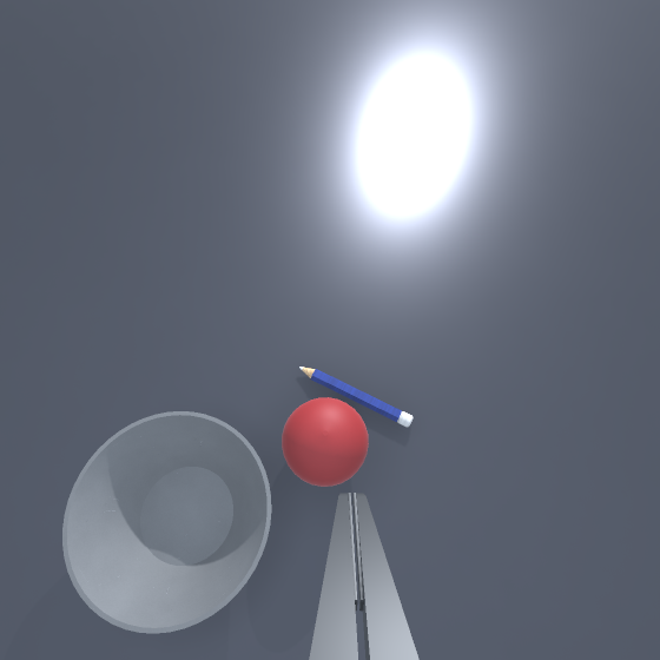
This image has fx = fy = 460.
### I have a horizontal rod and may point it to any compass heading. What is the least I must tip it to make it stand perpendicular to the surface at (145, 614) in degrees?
Approx. 33 deg

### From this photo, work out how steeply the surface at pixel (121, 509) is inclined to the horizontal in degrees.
Approx. 56 deg

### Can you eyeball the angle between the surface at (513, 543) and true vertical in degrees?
Approx. 90 deg

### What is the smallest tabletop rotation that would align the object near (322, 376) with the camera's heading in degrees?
Approx. 66 deg

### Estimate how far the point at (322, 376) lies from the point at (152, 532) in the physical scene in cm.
Approx. 15 centimeters

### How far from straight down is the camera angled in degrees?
Approx. 23 deg

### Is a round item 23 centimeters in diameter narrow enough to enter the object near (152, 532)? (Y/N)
N

